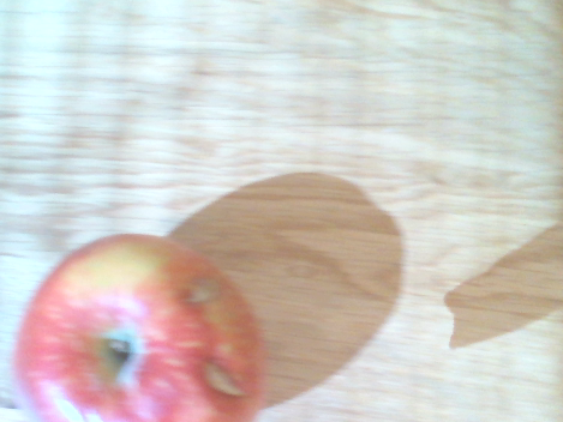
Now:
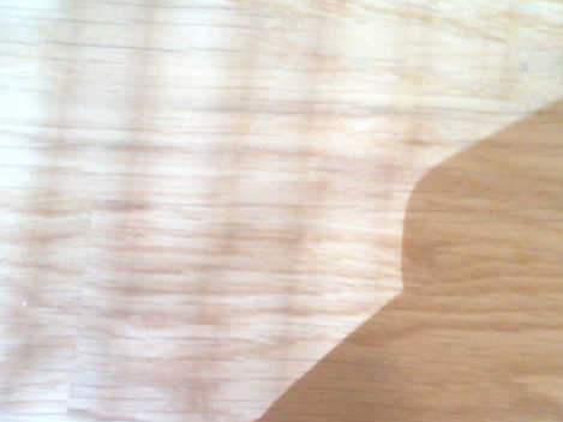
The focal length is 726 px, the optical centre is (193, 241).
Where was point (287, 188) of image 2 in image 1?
[109, 101]
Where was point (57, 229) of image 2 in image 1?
out of view
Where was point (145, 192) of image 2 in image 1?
[16, 105]
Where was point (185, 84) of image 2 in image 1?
[40, 34]
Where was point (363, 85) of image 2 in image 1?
[159, 33]
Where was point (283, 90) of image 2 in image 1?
[106, 37]
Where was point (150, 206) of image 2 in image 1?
[19, 114]
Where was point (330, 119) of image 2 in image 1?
[138, 55]
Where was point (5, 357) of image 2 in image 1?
out of view
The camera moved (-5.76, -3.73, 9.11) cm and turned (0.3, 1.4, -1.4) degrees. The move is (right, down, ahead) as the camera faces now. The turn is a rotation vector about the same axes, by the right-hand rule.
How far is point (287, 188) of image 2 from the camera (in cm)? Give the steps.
In image 1: (109, 101)
Lens distortion: small
Without the rotation = (109, 101) rotated by (-0.3, -1.4, 1.4) degrees = (94, 102)
Parallax in x = 94 − 287 = -193 px
Pixels from centre = 94 − 193 = -99 px
Depth = (focal length × move right − pixels from centre × move ahead) / parallax = (726 × (-5.76) − (-99) × 9.11) / (-193) = (-4181.76 − (-901.89)) / (-193) = -3279.87 / (-193) = 17.0 cm
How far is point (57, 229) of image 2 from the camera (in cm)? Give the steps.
In image 1: out of view, so can't triangulate
Depth by eye ≈ 16.6 cm
